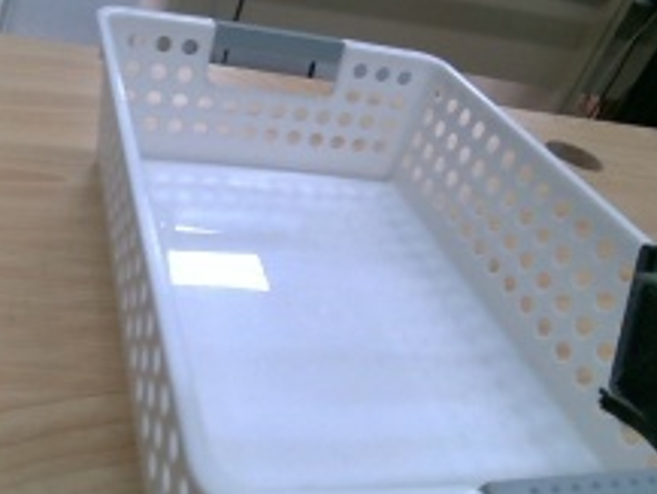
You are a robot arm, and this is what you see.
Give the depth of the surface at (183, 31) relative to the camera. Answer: I'd say 35.0 centimetres.
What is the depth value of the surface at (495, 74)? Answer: Somewhere near 193.9 centimetres.
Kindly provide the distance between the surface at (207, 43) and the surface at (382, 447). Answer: Looks like 23.1 centimetres.
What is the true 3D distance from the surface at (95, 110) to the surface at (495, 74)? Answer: My estimate is 169.3 centimetres.
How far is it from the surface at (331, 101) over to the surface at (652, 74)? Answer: 150.3 centimetres or so.
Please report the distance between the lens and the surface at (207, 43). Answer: Roughly 35.9 centimetres from the viewpoint.
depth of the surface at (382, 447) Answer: Somewhere near 26.3 centimetres.
